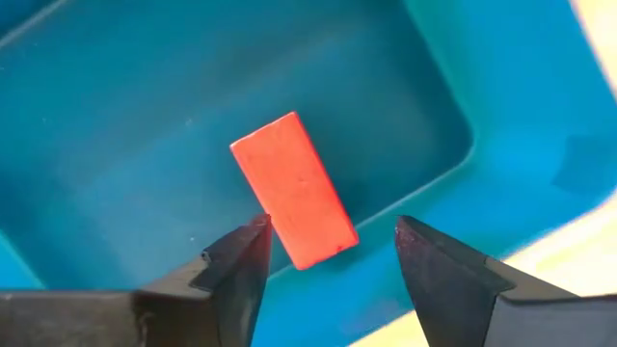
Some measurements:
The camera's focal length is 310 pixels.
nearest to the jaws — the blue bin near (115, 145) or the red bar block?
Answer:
It would be the red bar block.
